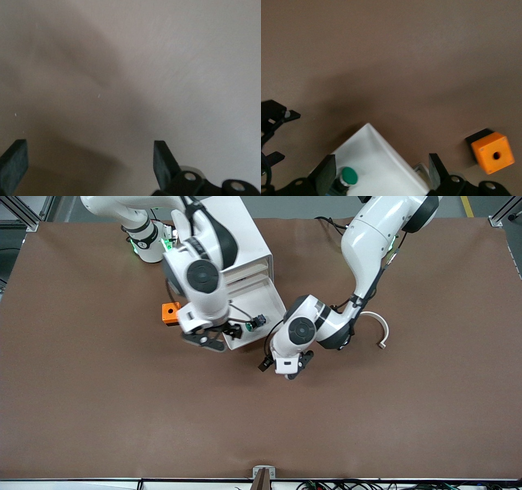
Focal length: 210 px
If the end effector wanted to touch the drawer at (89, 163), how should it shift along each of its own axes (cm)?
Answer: left: 0.8, then down: 6.0, then forward: 9.5
